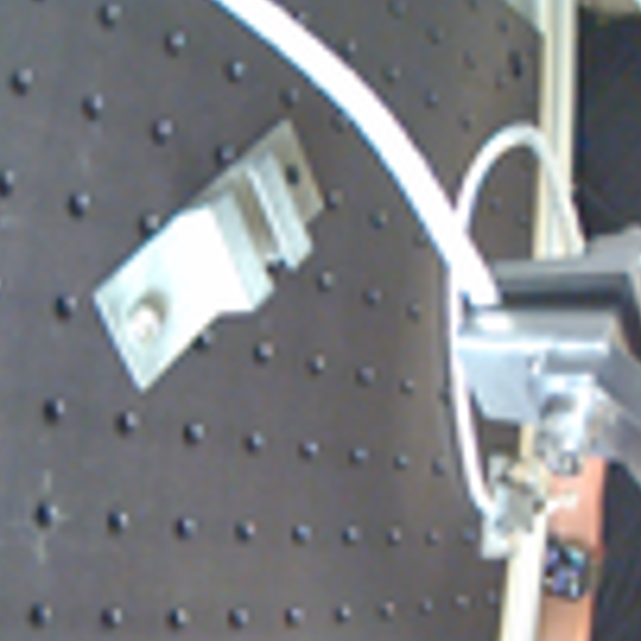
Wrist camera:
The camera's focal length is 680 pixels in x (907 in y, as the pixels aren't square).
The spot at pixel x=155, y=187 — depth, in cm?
21.8 centimetres

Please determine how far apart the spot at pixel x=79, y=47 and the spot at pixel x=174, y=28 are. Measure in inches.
1.4 inches

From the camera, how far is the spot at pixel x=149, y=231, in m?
0.218 metres

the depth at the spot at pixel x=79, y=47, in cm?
20.2 centimetres

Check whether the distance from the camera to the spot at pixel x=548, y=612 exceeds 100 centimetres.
no

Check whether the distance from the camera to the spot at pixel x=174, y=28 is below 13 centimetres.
no

